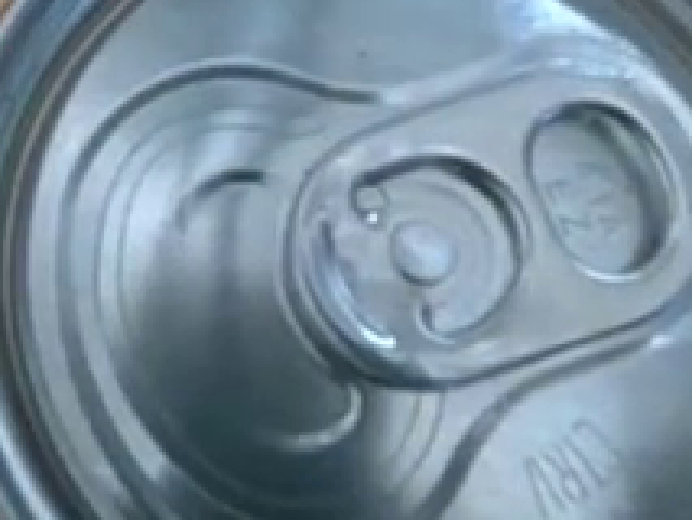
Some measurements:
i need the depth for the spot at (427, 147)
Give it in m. Around 0.061 m.
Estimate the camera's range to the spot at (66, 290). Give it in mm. Around 59 mm.
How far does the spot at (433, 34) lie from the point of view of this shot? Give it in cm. Around 6.3 cm.
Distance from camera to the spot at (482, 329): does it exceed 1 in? Yes.
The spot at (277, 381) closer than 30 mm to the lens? No.
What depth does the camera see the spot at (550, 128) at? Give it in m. Around 0.063 m.
